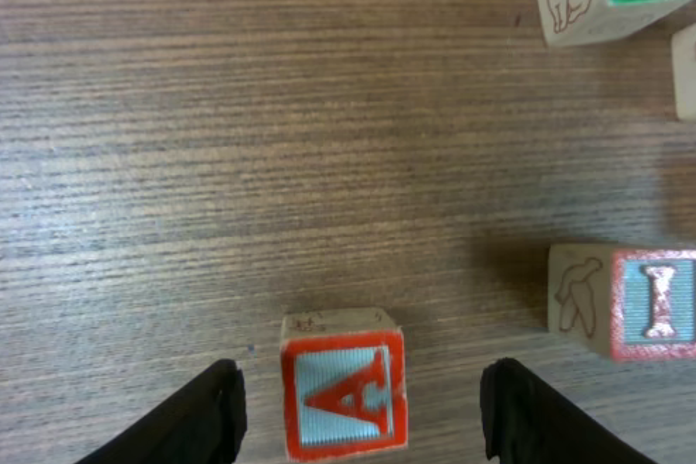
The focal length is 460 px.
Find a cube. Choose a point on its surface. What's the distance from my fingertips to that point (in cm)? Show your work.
Where the fingertips would meet: pixel (367, 383), depth ≈ 9.5 cm
Cube: pixel (628, 292), depth ≈ 12.1 cm
Forward = object depth - fingertip depth = 12.1 - 9.5 = 2.6 cm
Right of the fingertips ≈ 6.9 cm
Down from the fingertips ≈ -1.5 cm
Straight-line distance = sqrt(forward^2 + right^2 + down^2) = sqrt(2.6^2 + 6.9^2 + (-1.5)^2) = 7.5 cm
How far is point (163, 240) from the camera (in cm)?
13.3
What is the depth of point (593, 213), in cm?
15.4
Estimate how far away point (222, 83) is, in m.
0.136
